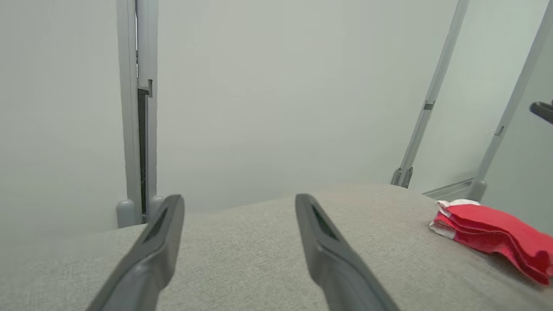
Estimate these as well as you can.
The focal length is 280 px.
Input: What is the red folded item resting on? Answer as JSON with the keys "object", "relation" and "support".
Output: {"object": "red folded item", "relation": "on", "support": "grey speckled surface"}
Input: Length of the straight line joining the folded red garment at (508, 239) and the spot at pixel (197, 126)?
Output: Approximately 56.3 centimetres.
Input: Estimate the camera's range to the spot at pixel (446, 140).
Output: Approximately 124.7 centimetres.
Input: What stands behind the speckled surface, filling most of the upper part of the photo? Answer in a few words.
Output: pale panels with grey metal posts
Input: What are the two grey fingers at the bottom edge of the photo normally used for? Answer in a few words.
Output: gripping objects
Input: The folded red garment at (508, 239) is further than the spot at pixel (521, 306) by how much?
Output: Approximately 5.0 centimetres.
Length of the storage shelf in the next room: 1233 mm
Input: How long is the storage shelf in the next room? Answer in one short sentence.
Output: The storage shelf in the next room is 1233 mm long.
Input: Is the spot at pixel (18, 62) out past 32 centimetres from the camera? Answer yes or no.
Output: Yes.
